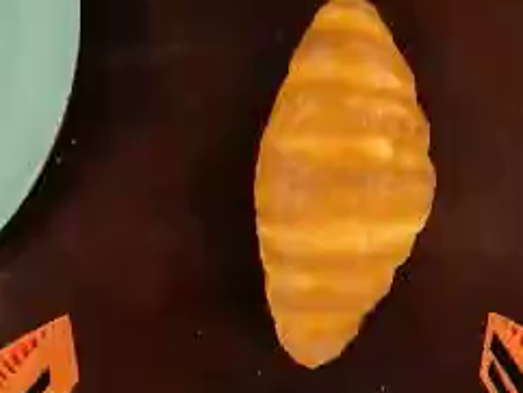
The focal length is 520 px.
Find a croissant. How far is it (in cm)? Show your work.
Location: (343, 174)
Edge pixels: (287, 350), (391, 37)
Apparent size = √((391 − 287)² + (350 − 37)²) = 330 px
True size ≈ 12.4 cm
Depth = focal length × true size ÷ apparent size = 520 × 12.4 ÷ 330 = 19.5 cm
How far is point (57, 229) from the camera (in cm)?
22.8
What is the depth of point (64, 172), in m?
0.226
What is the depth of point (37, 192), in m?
0.227
